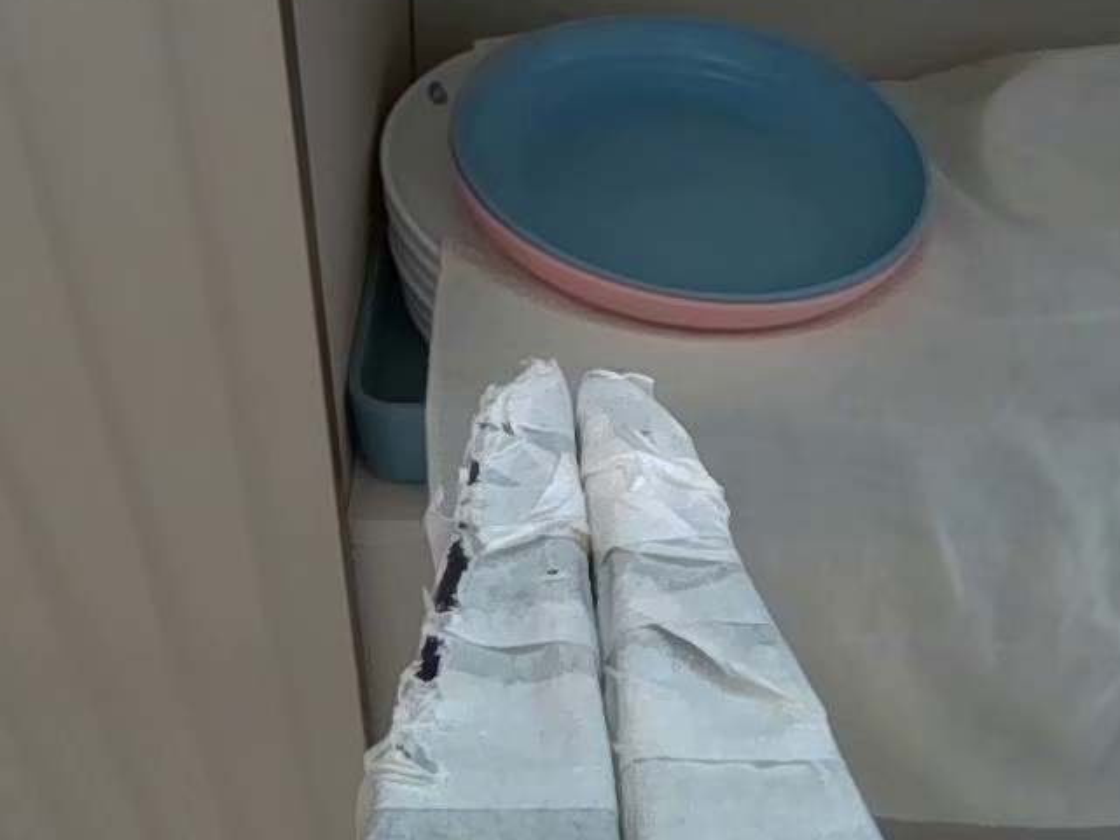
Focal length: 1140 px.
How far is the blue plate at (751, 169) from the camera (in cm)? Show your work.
Physical span ≈ 18.7 cm
Edges: (456, 111), (924, 204)
Apparent span = sqrt((924 - 456)^2 + (204 - 111)^2) = 477 px
Depth = focal length * physical span / apparent span = 1140 * 18.7 / 477 = 44.7 cm
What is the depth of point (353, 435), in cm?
42.0
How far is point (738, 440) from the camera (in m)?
0.40
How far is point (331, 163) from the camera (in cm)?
34.3
